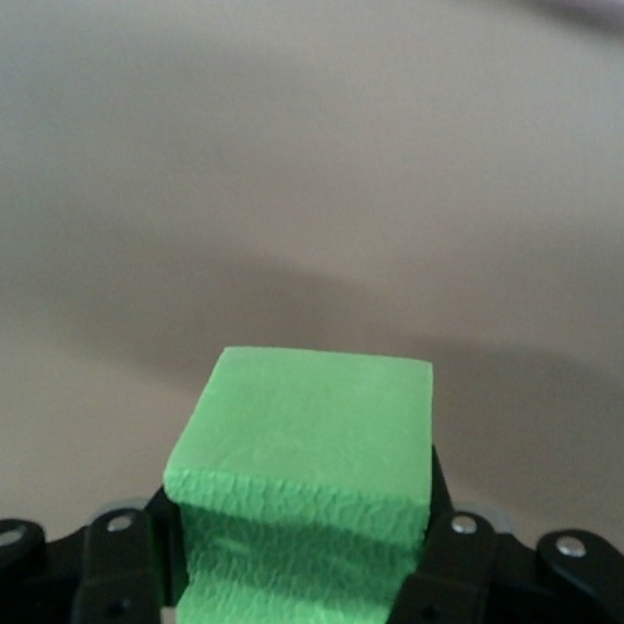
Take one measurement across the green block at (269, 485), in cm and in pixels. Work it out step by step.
Physical size ≈ 5.6 cm
Edge pixels: (165, 483), (429, 489)
Size in the image = √((429 − 165)² + (489 − 483)²) = 264 px
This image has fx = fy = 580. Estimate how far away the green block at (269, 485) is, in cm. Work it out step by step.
Distance from the camera = focal length × physical size / size in the image = 580 × 5.6 / 264 = 12.3 cm
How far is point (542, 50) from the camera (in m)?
0.211
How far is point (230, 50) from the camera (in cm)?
22.6
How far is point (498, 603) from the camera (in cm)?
10.5
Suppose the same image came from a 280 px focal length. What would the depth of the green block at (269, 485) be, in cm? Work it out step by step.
Distance from the camera = focal length × physical size / size in the image = 280 × 5.6 / 264 = 5.9 cm
